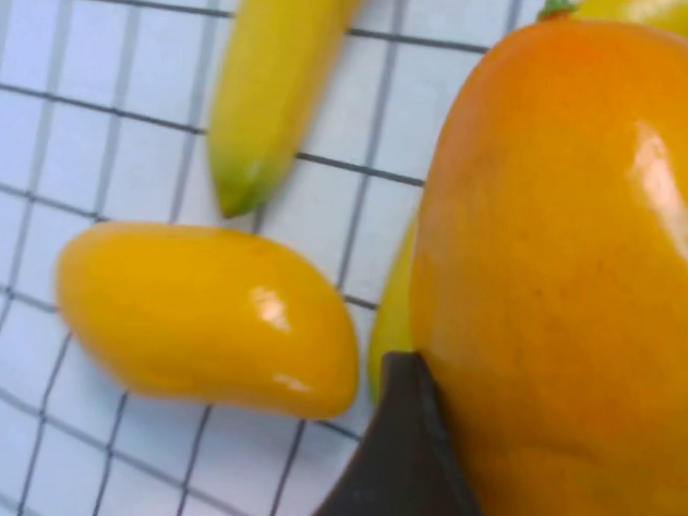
Report the depth value at pixel (393, 76). Use meters. No need to be exact. Digits only.
=> 0.23
Depth estimate for the banana @ (272, 100), please. Use meters. No need to be exact. Digits only.
=> 0.21
Estimate the distance that separates pixel (75, 271) and the banana @ (272, 100). Use meters. No need to be exact. Digits only.
=> 0.09
Please give distance of pixel (393, 76) from pixel (324, 247). Use meters. No need to be exact. Digits only.
=> 0.06
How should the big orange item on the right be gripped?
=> Gently, without squeezing hard
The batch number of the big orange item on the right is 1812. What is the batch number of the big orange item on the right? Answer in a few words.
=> 1812
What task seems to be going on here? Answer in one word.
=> Grasping
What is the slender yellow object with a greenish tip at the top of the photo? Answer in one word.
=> Banana
